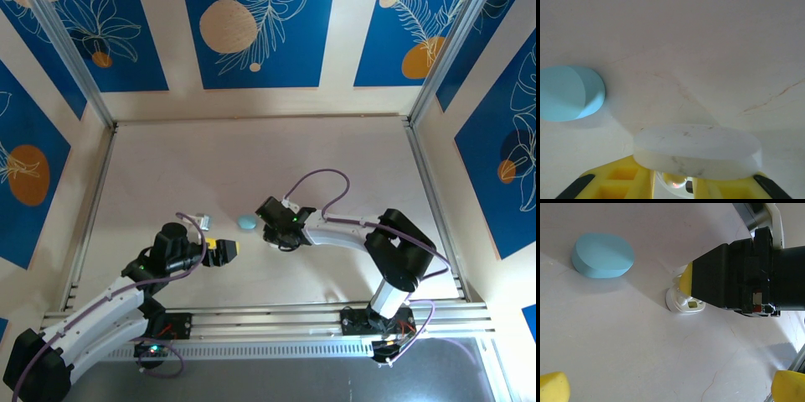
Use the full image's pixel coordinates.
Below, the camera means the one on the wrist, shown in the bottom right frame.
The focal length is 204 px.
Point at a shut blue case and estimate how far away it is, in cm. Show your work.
Location: (602, 255)
Edge pixels: (571, 255), (634, 255)
Apparent size = 634 - 571 = 63 px
Real size ≈ 6.1 cm
Distance from the camera = focal length × real size / apparent size = 204 × 6.1 / 63 = 19.8 cm
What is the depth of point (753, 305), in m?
0.162
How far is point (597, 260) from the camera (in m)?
0.185
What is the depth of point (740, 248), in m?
0.183
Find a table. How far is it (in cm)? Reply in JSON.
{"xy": [579, 338], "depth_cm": 17.8}
